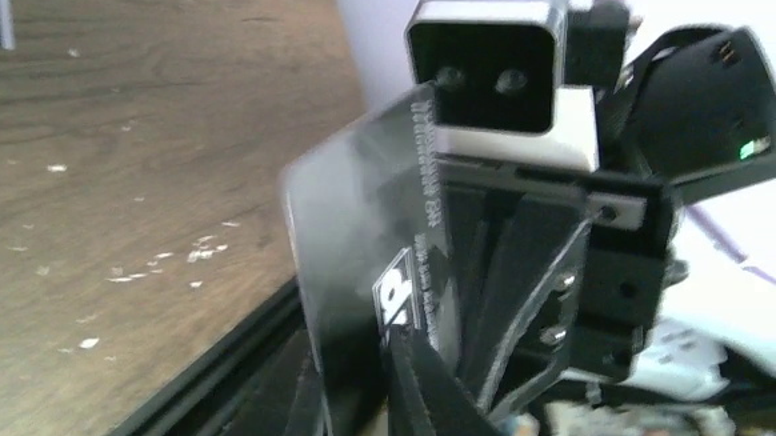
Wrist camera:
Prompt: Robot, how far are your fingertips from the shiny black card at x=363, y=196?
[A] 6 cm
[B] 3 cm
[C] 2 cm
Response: B

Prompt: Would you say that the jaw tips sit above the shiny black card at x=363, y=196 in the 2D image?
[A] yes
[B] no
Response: B

